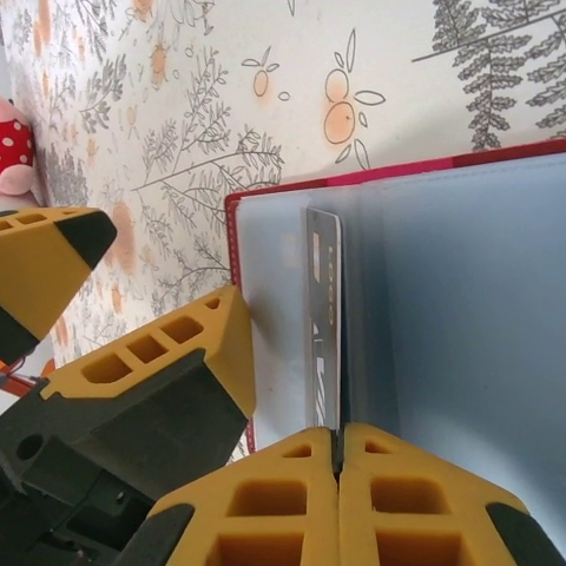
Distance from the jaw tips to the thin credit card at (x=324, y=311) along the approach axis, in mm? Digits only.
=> 36
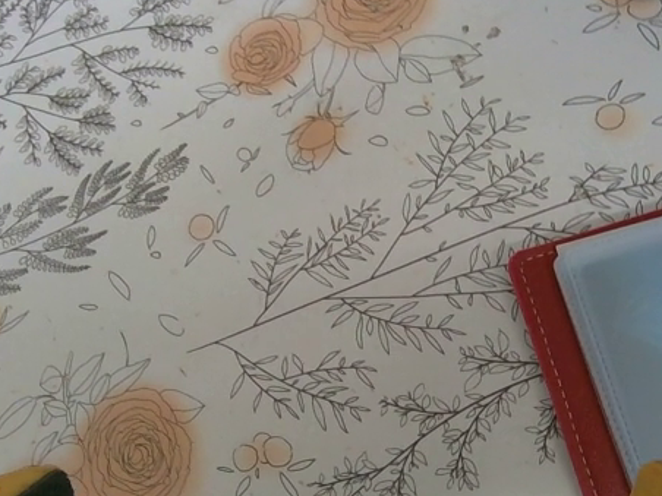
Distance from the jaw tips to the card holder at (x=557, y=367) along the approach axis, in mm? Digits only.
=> 64
